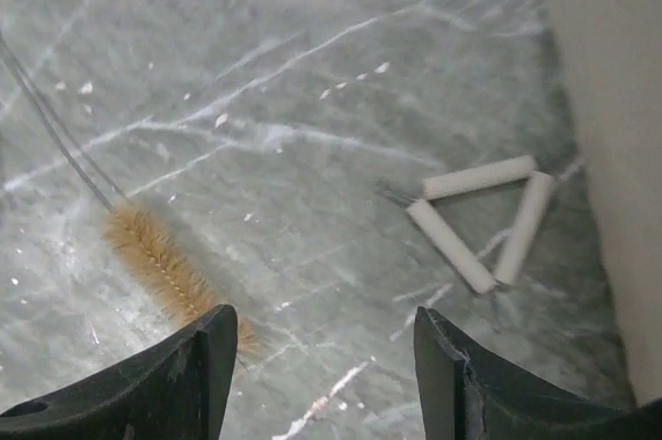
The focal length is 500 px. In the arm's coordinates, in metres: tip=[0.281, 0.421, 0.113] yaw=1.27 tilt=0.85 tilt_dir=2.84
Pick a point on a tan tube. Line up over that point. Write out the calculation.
Tan tube: at (426, 217)
Spot straight below the gripper: (332, 289)
Error right in the picture ≈ 0.044 m
Error up in the picture ≈ 0.036 m
Picture right, in the arm's axes = (cos(yaw), sin(yaw)) = (cos(1.27), sin(1.27)) = (0.296, 0.955)
Picture up, in the arm's axes = (-sin(yaw), cos(yaw)) = (-0.955, 0.296)
Move = error right × picture right + error up × picture up = 0.044 × (0.296, 0.955) + 0.036 × (-0.955, 0.296) = (-0.021, 0.053) m
New position = tip + move = (0.281, 0.421) + (-0.021, 0.053) = (0.260, 0.474) m
Length of the move = √((-0.021)² + 0.053²) = 0.057 m
Lined up before moving (within 0.02 m)? 0.057 ≥ 0.02, so no
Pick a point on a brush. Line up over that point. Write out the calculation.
Brush: at (155, 261)
Spot straight below the gripper: (332, 289)
Error right in the picture ≈ -0.084 m
Error up in the picture ≈ 0.015 m
Picture right, in the arm's axes = (cos(yaw), sin(yaw)) = (cos(1.27), sin(1.27)) = (0.296, 0.955)
Picture up, in the arm's axes = (-sin(yaw), cos(yaw)) = (-0.955, 0.296)
Move = error right × picture right + error up × picture up = -0.084 × (0.296, 0.955) + 0.015 × (-0.955, 0.296) = (-0.039, -0.076) m
New position = tip + move = (0.281, 0.421) + (-0.039, -0.076) = (0.242, 0.345) m
Length of the move = √((-0.039)² + (-0.076)²) = 0.085 m
Lined up before moving (within 0.02 m)? 0.085 ≥ 0.02, so no
